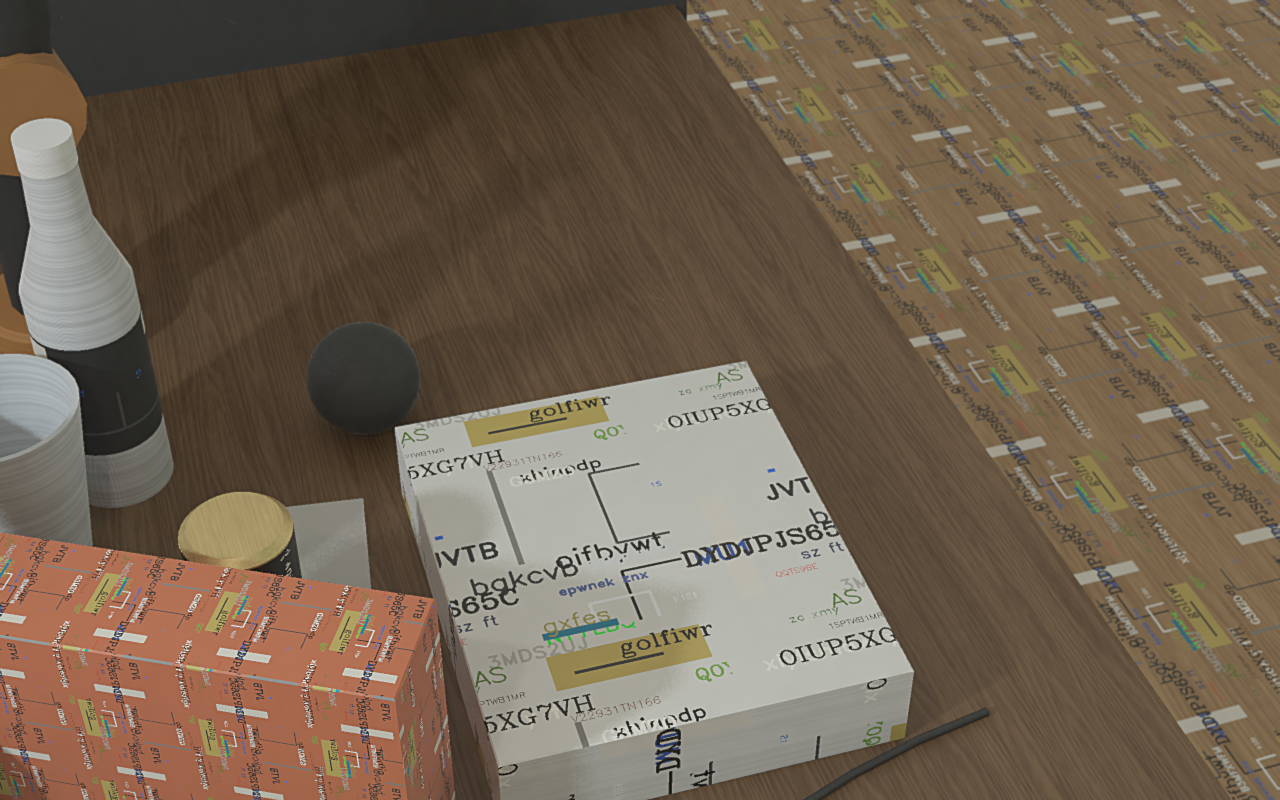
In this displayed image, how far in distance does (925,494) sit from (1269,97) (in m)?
2.219

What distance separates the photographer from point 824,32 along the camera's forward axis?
127.19 inches

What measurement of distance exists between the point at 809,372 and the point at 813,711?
0.309 m

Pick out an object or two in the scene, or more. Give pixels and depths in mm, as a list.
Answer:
- box [645,591]: 965 mm
- ball [363,378]: 1090 mm

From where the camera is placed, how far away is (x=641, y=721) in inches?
35.42

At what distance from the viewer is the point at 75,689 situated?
0.817m

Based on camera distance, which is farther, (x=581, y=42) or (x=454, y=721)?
(x=581, y=42)

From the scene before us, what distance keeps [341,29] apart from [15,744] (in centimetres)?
75.2

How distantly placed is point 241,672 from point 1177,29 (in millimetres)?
2780

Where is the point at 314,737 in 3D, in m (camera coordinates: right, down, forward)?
(-0.138, 0.143, 0.805)

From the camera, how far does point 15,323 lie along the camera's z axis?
1.160m

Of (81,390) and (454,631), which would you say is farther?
(81,390)

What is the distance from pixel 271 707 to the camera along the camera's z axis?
79.8 cm

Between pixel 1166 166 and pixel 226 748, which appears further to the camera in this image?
pixel 1166 166

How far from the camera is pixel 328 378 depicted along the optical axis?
3.588 ft

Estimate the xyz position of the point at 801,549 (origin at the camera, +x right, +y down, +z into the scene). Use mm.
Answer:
(84, 78, 988)

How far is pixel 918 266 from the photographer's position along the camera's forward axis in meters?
2.716

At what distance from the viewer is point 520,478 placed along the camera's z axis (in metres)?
1.030
